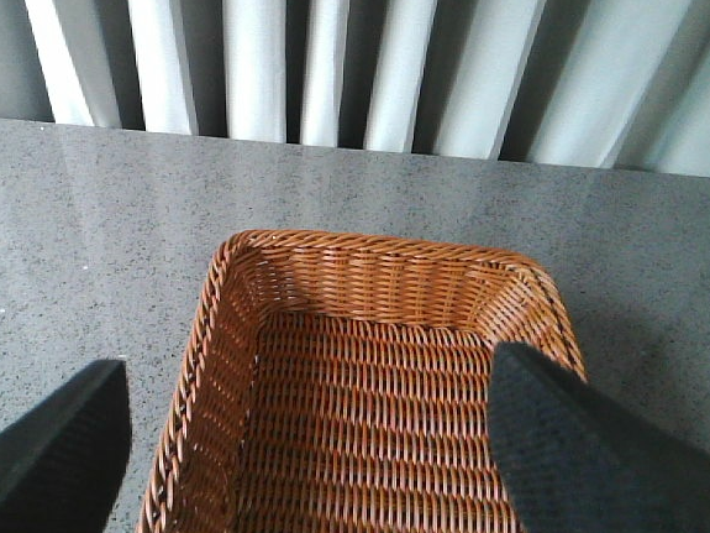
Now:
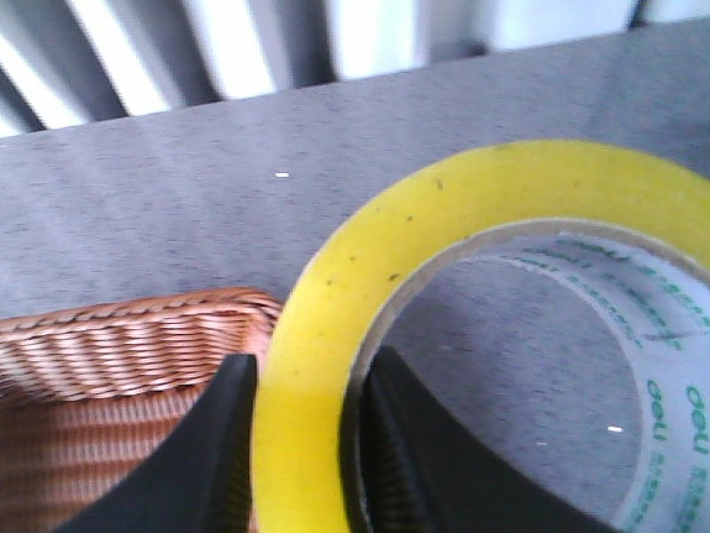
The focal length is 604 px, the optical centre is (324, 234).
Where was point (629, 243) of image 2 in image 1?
out of view
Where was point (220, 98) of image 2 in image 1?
[430, 153]
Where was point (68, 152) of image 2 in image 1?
[313, 161]
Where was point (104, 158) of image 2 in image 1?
[342, 170]
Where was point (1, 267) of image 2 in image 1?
[261, 223]
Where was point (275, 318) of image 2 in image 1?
[537, 274]
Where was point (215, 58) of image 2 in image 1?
[447, 117]
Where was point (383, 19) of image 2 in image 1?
[589, 115]
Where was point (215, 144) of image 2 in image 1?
[433, 179]
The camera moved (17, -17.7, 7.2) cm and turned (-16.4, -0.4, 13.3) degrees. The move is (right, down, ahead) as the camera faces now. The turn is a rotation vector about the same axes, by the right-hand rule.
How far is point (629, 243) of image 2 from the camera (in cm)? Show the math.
Same point in image 1: out of view, so can't triangulate
Depth by eye ~ 10.2 cm
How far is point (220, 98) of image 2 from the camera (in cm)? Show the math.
Same point in image 1: (430, 153)
Lens distortion: small
Corrected for the turn = (430, 153) rotated by (16.4, 0.4, -13.3) degrees = (399, -60)
Parallax in x = 399 - 220 = 179 px
Pixels from centre = 399 - 324 = 75 px
Depth = (focal length * move right - pixels from centre * move ahead) / parallax = (604 * 17 - 75 * 7.2) / 179 = (10268 - 540) / 179 = 9728 / 179 = 54.3 cm
